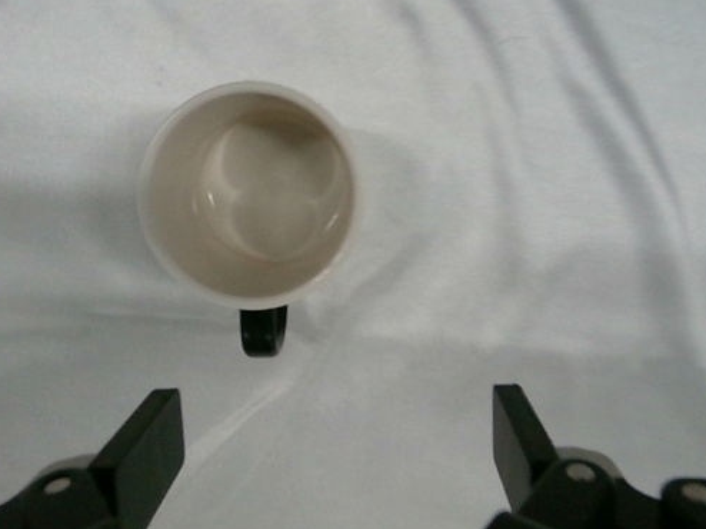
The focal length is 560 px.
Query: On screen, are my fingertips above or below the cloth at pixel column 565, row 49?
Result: Below.
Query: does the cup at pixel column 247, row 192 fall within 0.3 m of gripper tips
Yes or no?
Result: Yes.
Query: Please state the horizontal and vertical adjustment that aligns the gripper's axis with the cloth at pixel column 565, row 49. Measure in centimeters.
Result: 12 right, then 13 up
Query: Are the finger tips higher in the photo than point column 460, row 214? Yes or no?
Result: No.
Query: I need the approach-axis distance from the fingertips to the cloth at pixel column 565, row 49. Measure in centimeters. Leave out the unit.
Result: 17
